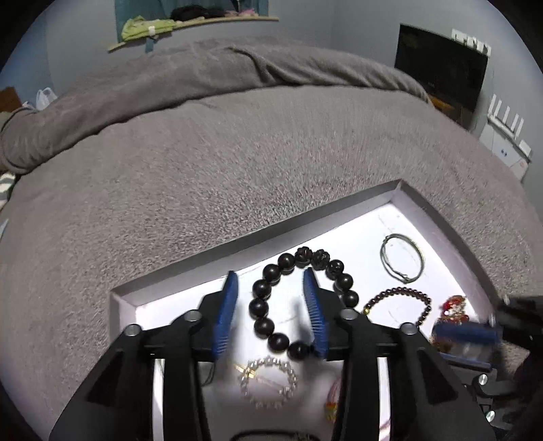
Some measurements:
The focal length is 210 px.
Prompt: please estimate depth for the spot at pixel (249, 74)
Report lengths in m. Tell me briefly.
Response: It's roughly 0.444 metres from the lens.

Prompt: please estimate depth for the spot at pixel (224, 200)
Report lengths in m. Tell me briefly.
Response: It's roughly 0.217 metres from the lens.

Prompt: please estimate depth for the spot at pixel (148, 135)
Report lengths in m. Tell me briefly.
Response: It's roughly 0.330 metres from the lens.

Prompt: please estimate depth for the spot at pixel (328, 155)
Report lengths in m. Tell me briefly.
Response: It's roughly 0.270 metres from the lens.

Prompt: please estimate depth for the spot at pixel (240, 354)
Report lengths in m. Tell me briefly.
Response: It's roughly 0.126 metres from the lens.

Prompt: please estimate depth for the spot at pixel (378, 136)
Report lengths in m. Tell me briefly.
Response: It's roughly 0.315 metres from the lens.

